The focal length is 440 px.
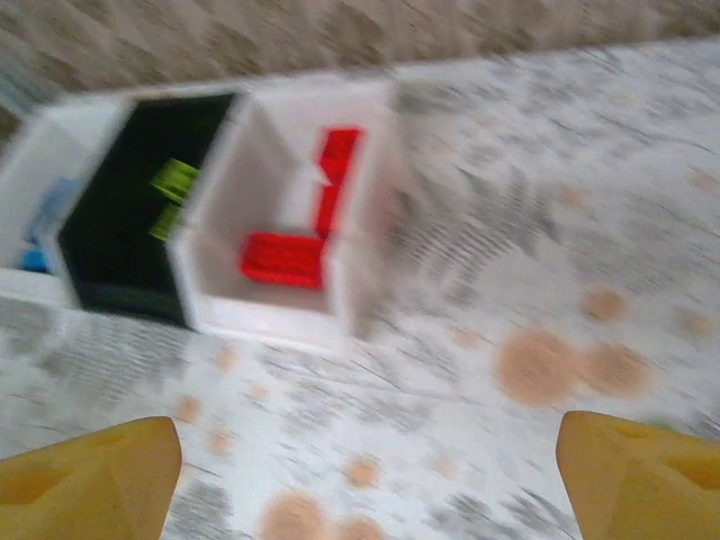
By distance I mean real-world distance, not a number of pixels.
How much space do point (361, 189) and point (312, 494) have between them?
0.607ft

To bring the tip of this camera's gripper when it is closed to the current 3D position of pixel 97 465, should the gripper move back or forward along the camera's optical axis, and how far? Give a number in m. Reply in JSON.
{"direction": "back", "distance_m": 0.024}

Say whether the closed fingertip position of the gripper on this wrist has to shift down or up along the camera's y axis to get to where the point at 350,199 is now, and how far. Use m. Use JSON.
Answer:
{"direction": "up", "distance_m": 0.076}

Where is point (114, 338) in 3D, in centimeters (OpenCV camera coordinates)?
(-21.0, 5.8, 36.7)

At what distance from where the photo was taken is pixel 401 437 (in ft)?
0.864

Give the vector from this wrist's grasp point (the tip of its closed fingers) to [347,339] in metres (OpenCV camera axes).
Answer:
(-0.011, 0.005, 0.167)

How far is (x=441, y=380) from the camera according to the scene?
0.890 feet

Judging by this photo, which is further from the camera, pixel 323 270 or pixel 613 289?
pixel 323 270

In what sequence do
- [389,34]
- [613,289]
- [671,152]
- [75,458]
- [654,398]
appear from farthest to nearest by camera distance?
[389,34]
[671,152]
[613,289]
[654,398]
[75,458]

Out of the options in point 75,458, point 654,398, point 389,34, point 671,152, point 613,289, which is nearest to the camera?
point 75,458

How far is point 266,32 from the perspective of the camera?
0.440 meters

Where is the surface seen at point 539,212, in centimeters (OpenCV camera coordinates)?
(12.2, -4.0, 30.3)

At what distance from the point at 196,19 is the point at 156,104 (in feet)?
0.477

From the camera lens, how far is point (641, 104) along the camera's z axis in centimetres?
31.8

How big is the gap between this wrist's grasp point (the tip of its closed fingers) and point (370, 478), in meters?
0.186

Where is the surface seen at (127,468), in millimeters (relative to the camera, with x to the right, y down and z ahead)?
(-41, 35, 75)

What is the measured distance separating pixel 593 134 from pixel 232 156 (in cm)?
26.2

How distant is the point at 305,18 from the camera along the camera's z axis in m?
0.416

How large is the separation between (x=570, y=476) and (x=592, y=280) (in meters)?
0.210

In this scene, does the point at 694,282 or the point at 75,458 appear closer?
the point at 75,458

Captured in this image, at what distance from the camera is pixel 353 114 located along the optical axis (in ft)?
1.038

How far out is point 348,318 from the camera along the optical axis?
0.255 m

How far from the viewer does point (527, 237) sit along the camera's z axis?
297 millimetres

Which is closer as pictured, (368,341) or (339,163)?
(368,341)

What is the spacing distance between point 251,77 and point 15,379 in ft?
1.252

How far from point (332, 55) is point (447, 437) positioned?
1.240ft

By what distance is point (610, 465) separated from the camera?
75 mm
